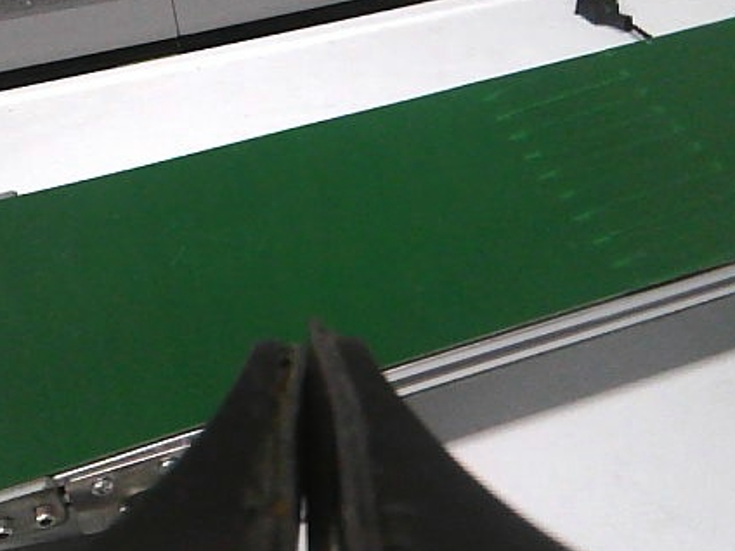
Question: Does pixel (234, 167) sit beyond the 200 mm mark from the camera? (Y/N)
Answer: Y

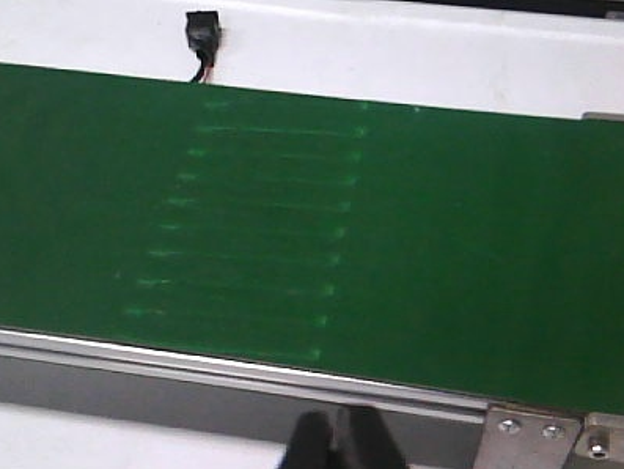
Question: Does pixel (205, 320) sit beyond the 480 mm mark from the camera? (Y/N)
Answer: N

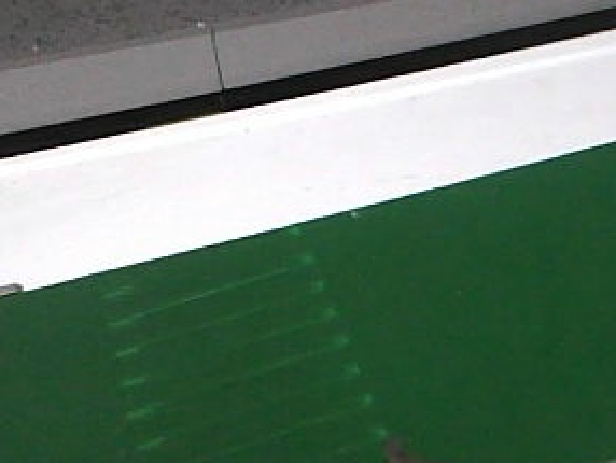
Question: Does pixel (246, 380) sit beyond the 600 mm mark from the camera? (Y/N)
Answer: N

